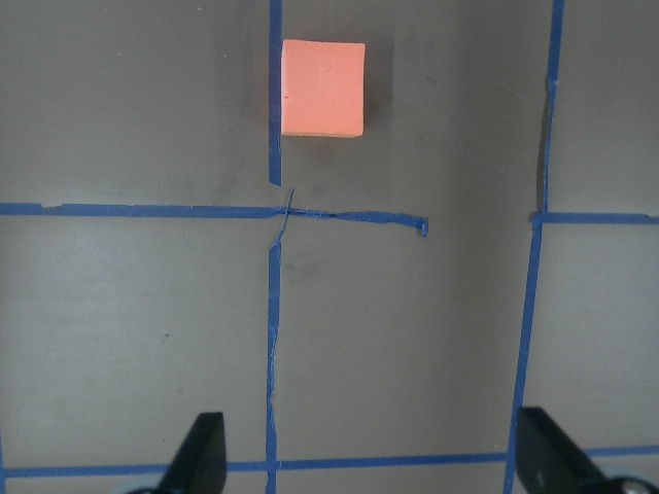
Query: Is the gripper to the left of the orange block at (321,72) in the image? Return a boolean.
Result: False
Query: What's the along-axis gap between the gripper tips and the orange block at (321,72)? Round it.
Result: 19 cm.
